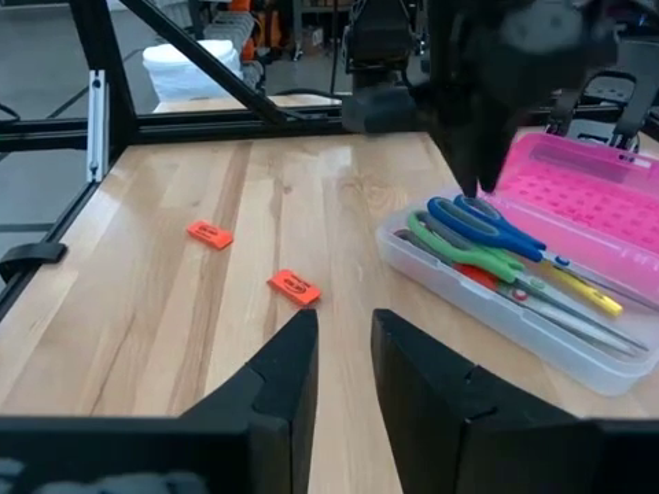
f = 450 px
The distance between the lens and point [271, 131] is 63 centimeters.
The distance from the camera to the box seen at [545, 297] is 35 centimeters.
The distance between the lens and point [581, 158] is 50 centimeters.
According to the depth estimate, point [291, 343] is 8 centimeters from the camera.
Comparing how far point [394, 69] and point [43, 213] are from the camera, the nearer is point [394, 69].
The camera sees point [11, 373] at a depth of 31 centimeters.
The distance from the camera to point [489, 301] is 32 centimeters.
